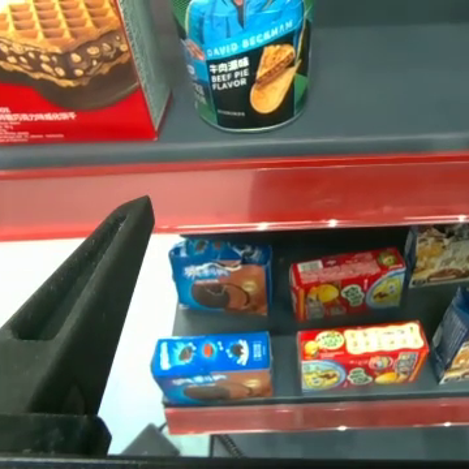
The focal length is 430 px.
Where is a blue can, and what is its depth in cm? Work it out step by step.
Location: (248, 65)
Opposite edges: (188, 66), (308, 66)
Apparent size = 308 − 188 = 120 px
True size ≈ 6.3 cm
Distance from the camera = focal length × true size / apparent size = 430 × 6.3 / 120 = 22.6 cm
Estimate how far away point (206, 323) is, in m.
0.615
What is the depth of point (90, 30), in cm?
19.2
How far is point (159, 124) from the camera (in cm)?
24.5
